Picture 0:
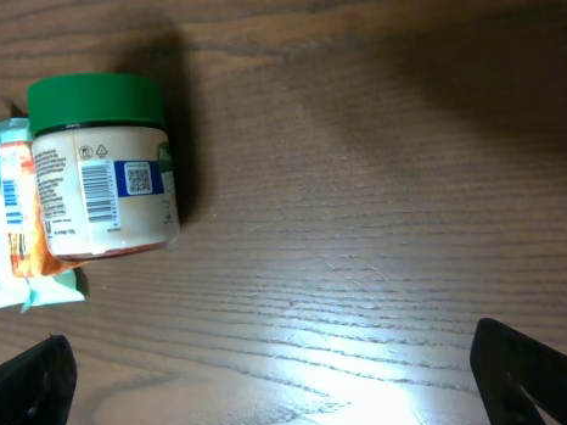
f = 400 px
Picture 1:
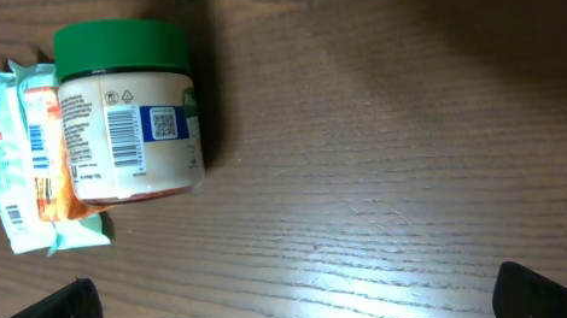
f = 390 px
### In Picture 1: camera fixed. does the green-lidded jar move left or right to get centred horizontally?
right

